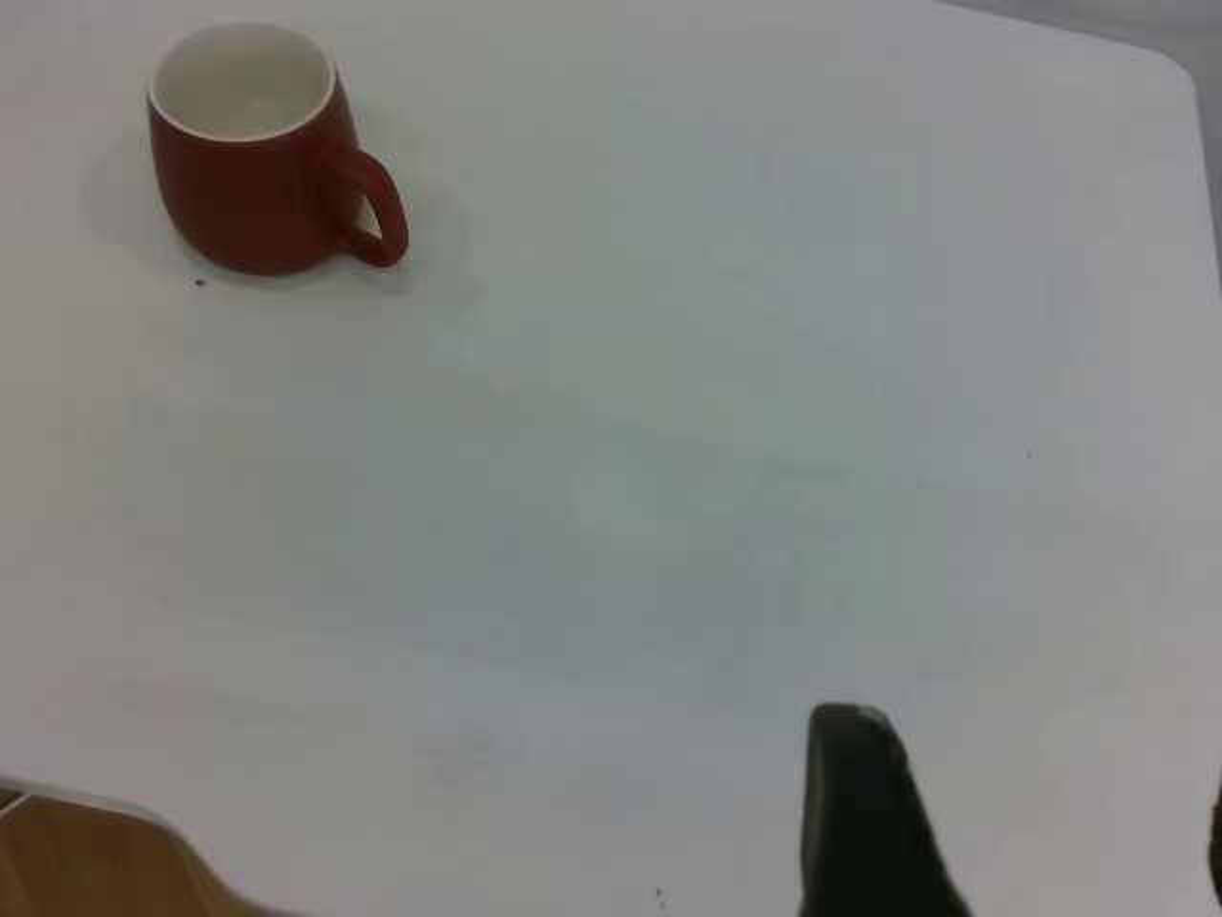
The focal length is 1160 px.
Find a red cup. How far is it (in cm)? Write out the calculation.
Pixel: (264, 176)
Opposite edges: (158, 172), (355, 136)
Apparent size = sqrt((355 - 158)^2 + (172 - 136)^2) = 200 px
Physical size ≈ 9.1 cm
Depth = focal length * physical size / apparent size = 1160 * 9.1 / 200 = 52.8 cm
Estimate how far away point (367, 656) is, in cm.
48.8
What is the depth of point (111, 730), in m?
0.464
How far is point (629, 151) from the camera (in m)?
0.649
